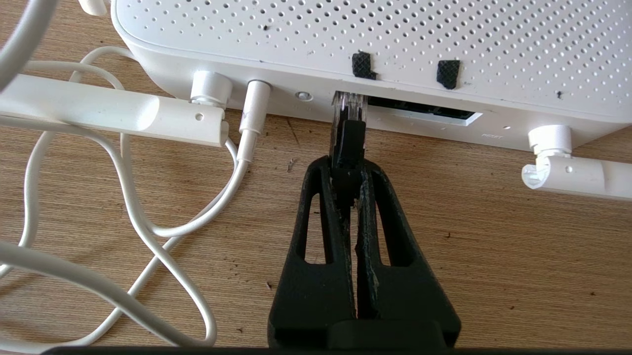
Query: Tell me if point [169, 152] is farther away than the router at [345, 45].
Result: Yes.
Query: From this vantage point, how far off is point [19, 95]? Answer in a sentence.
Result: Seen from the camera, point [19, 95] lies at a depth of 0.107 meters.
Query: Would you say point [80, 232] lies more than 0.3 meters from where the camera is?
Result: No.
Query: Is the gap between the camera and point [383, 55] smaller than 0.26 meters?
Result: Yes.
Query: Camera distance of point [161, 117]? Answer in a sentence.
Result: In this image, the depth of point [161, 117] is roughly 0.109 meters.
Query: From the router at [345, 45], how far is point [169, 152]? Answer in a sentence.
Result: A string stretched from the router at [345, 45] to point [169, 152] would measure 0.084 meters.
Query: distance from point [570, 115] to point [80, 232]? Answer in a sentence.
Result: Point [80, 232] lies at a distance from point [570, 115] of about 0.191 meters.
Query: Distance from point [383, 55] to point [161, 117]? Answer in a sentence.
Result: The distance separating point [161, 117] and point [383, 55] is roughly 0.080 meters.
